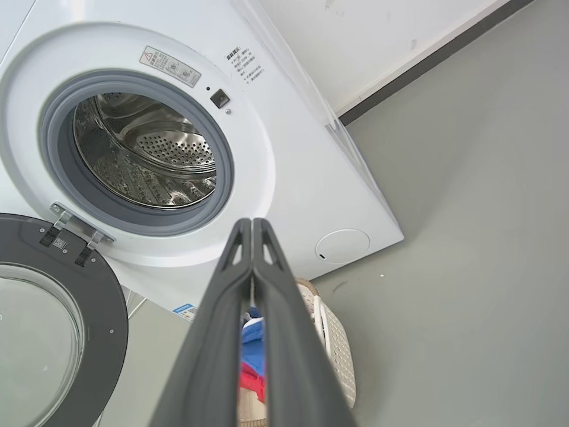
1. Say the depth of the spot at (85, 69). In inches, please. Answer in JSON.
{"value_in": 14.9}
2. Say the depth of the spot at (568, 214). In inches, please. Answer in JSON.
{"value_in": 20.7}
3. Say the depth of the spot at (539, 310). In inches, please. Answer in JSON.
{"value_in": 18.5}
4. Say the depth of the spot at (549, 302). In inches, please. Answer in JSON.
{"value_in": 18.5}
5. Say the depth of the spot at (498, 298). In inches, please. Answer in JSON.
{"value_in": 20.1}
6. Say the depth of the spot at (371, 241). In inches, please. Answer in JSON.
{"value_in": 25.1}
